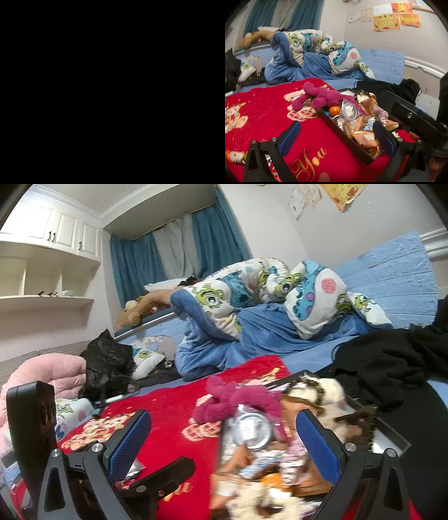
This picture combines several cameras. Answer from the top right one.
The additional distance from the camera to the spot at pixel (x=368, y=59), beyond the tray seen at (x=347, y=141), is 77.5 cm.
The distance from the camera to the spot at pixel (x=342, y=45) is 86.9 cm.
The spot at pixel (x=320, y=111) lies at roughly 27.3 cm from the camera.
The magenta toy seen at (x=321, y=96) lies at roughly 27.9 cm from the camera.
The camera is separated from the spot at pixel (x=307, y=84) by 31.0 cm.
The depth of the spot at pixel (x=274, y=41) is 55.6 cm.
